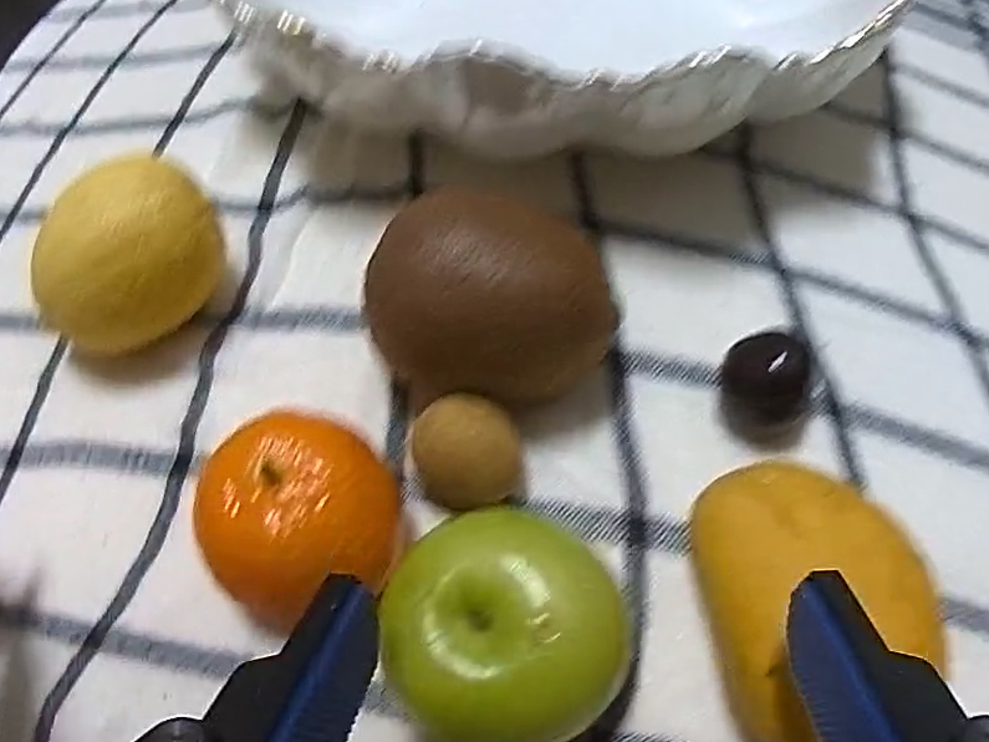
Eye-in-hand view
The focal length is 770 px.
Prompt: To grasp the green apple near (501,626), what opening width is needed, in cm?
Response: Just about 5 cm.

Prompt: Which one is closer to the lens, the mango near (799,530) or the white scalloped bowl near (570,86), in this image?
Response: Pretty sure it's the mango.

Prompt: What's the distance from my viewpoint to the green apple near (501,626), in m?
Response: Maybe 0.13 m.

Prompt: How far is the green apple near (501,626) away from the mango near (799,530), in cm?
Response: Straight line: 6 cm.

